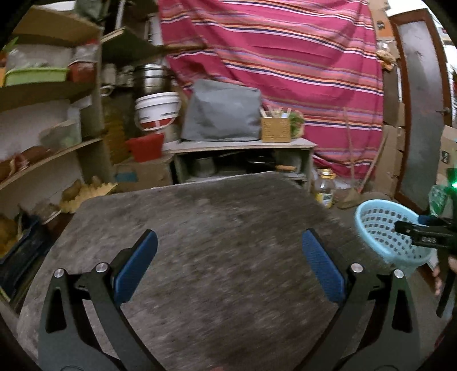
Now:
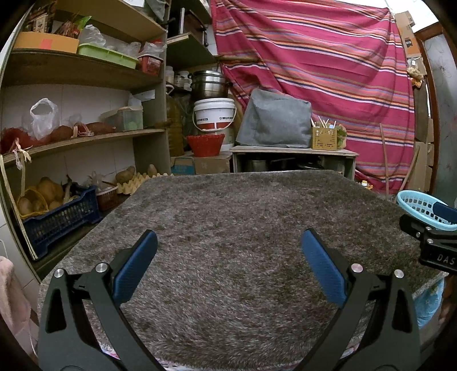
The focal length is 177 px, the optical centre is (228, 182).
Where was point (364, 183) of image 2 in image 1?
[326, 171]
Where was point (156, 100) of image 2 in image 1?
[93, 106]
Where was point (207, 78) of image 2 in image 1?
[148, 73]
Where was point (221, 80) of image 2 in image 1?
[163, 73]
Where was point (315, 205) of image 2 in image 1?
[238, 239]
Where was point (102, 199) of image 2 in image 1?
[49, 227]
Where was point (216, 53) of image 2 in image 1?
[161, 43]
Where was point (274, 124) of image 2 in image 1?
[218, 117]
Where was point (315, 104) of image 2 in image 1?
[268, 90]
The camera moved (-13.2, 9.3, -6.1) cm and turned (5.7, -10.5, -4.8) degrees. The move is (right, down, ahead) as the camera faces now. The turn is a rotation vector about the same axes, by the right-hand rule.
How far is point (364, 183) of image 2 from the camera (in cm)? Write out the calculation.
Same point in image 1: (326, 171)
Lens distortion: too large to triangulate
Depth ≈ 102.8 cm
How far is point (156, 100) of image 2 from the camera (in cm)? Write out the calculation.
Same point in image 1: (93, 106)
Lens distortion: too large to triangulate
Depth ≈ 86.9 cm
